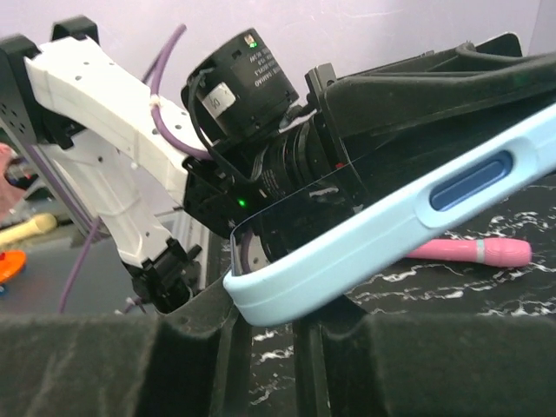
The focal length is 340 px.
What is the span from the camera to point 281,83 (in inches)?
8.06

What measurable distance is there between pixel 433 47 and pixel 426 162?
27.49 inches

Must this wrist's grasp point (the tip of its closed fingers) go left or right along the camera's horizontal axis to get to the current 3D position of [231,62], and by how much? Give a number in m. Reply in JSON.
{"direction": "left", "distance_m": 0.025}

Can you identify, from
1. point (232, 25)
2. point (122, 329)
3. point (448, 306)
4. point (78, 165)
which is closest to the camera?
point (122, 329)

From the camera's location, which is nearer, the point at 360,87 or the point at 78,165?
the point at 360,87

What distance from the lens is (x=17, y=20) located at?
579 millimetres

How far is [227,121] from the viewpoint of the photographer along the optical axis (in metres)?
0.213

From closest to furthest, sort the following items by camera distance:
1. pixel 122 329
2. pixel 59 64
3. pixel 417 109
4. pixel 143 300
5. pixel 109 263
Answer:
pixel 122 329
pixel 417 109
pixel 59 64
pixel 143 300
pixel 109 263

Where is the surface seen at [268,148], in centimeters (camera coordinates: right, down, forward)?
(-0.7, -4.1, 21.9)

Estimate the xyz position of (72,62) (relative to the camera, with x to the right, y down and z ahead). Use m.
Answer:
(-0.175, -0.127, 0.286)

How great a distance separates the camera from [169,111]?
28.1 centimetres

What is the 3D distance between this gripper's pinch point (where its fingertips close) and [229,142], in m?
0.108

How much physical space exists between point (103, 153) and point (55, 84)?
0.122 metres

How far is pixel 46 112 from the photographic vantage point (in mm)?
331

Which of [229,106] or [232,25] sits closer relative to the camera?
[229,106]

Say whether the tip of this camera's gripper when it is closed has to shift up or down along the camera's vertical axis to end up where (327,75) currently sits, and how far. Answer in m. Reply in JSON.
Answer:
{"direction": "up", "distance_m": 0.075}

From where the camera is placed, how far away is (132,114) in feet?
0.899

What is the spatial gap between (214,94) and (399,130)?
12.9 centimetres

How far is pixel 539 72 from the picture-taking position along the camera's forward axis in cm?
7.6

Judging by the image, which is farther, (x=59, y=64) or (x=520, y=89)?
(x=59, y=64)

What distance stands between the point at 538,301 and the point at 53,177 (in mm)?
894

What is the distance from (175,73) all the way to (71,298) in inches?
18.82

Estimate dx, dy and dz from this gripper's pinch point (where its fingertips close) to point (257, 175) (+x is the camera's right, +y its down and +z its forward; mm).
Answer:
(-13, -44, 86)

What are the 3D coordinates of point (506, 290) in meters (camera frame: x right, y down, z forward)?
(0.318, 0.110, 0.471)

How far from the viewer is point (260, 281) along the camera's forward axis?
0.073 metres

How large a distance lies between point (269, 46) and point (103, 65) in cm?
42.0

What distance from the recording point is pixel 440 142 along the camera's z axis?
0.334ft
